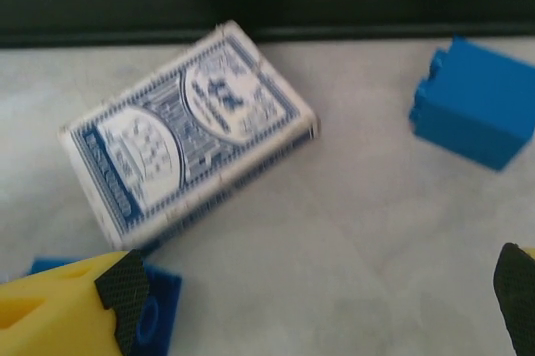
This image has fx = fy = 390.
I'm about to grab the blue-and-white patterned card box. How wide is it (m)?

The true width of the blue-and-white patterned card box is 0.088 meters.

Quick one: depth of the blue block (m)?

By my estimate, the blue block is 0.141 meters from the camera.

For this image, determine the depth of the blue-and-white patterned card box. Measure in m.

The blue-and-white patterned card box appears at a camera distance of 0.158 meters.

